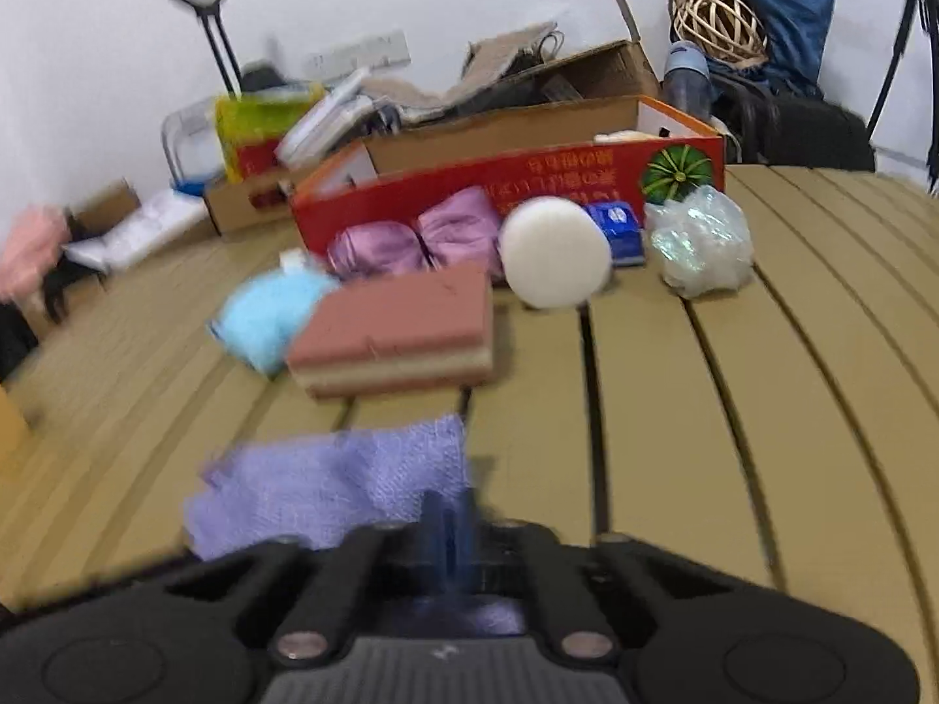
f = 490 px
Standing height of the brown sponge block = 34 millimeters
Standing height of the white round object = 54 millimeters
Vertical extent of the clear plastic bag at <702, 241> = 51 millimeters
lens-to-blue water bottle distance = 505 millimeters
